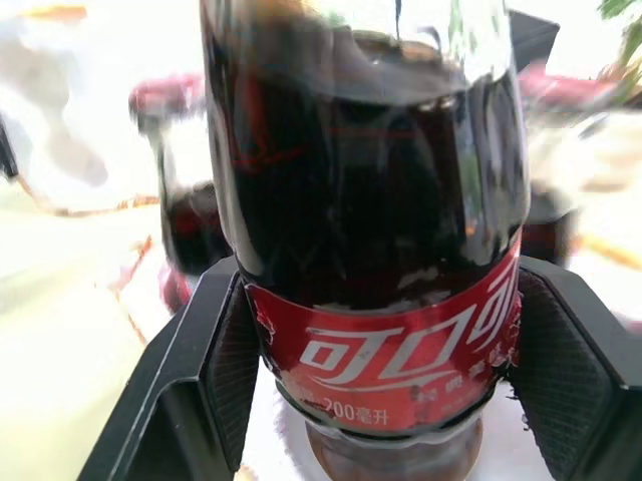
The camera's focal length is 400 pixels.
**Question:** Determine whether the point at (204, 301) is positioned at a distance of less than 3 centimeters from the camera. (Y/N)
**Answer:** N

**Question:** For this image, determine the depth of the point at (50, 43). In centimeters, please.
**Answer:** About 30 centimeters

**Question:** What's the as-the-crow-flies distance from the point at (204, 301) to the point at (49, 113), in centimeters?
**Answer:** About 35 centimeters

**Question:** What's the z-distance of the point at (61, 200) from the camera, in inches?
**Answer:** About 14 inches

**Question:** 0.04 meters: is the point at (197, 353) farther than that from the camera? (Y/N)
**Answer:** Y

